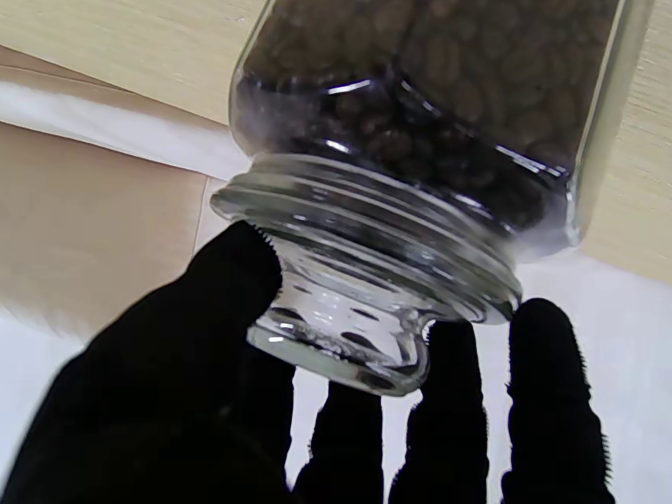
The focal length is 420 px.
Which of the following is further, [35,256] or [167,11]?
[35,256]

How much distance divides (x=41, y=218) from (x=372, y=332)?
1.526 ft

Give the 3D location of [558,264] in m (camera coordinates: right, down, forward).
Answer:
(0.235, 0.013, 0.440)

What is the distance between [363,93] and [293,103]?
17 millimetres

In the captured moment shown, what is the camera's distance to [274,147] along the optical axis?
11.0cm

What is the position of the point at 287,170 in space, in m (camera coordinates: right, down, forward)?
(-0.012, -0.020, 0.105)

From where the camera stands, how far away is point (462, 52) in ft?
0.326

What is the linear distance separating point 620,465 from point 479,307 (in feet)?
1.367

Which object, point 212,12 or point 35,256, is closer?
point 212,12

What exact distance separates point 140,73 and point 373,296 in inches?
17.86

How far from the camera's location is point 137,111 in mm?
483

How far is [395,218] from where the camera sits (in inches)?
3.92

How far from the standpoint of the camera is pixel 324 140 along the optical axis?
0.104m

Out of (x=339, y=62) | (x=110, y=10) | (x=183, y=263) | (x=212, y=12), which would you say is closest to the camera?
(x=339, y=62)

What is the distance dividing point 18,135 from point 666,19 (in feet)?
1.948

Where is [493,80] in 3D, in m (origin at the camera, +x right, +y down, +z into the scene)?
(0.037, -0.041, 0.099)

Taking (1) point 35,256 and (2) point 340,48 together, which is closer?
(2) point 340,48

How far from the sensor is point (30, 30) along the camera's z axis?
1.447 ft

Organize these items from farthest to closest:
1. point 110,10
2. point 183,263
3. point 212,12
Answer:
point 183,263, point 110,10, point 212,12

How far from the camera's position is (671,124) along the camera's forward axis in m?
0.234

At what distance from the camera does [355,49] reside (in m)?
0.099

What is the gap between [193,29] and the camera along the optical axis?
33.4 cm
